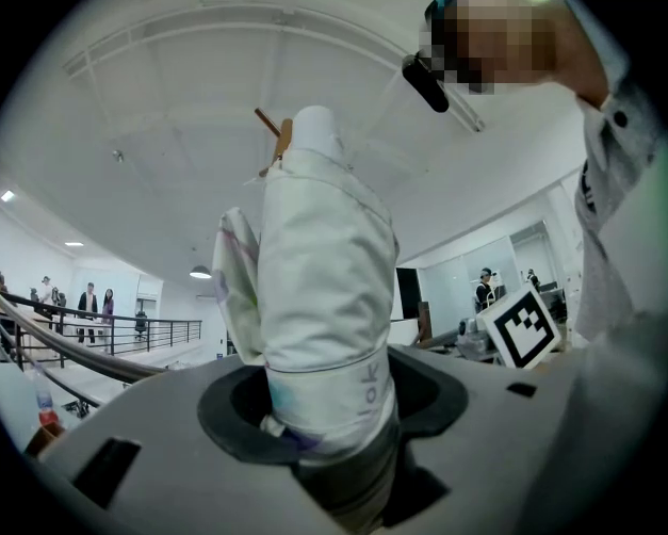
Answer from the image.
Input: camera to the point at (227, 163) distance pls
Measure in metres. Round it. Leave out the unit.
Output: 2.2
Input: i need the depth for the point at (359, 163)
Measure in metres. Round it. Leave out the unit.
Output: 2.6
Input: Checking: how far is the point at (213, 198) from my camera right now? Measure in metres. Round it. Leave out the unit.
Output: 2.8
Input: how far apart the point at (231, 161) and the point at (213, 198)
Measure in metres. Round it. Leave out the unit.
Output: 1.0
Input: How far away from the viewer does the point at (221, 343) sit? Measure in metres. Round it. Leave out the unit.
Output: 5.9
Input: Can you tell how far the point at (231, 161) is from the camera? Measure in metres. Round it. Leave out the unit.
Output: 2.2
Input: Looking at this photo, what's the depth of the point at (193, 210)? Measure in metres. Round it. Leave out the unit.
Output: 2.8
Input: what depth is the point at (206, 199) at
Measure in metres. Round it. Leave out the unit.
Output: 2.7
